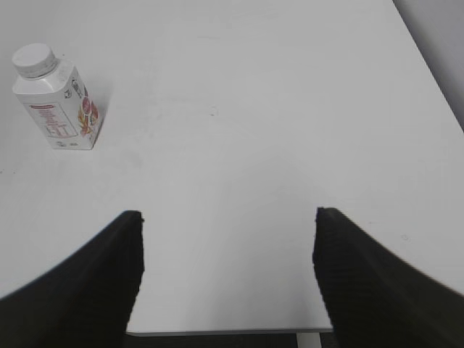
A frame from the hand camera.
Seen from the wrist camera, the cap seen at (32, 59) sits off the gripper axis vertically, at 0.7 inches up.
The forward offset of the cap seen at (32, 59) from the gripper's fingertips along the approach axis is 10.9 inches.
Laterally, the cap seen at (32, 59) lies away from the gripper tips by 7.6 inches to the left.
